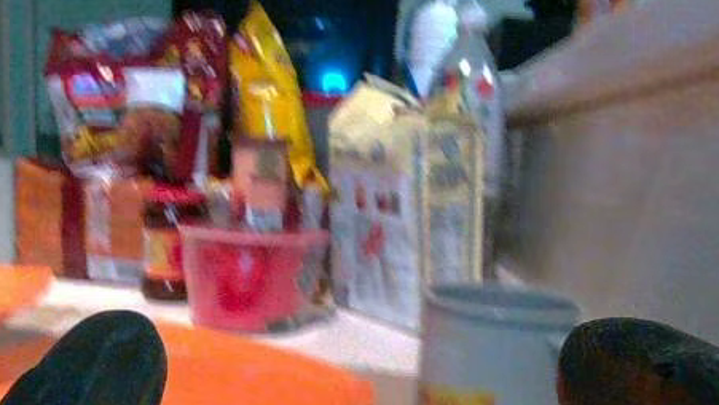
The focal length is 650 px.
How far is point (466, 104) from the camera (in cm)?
54.7
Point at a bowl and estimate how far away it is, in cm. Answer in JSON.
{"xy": [254, 281], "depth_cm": 53.4}
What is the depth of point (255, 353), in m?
0.455
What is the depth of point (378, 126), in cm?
60.7
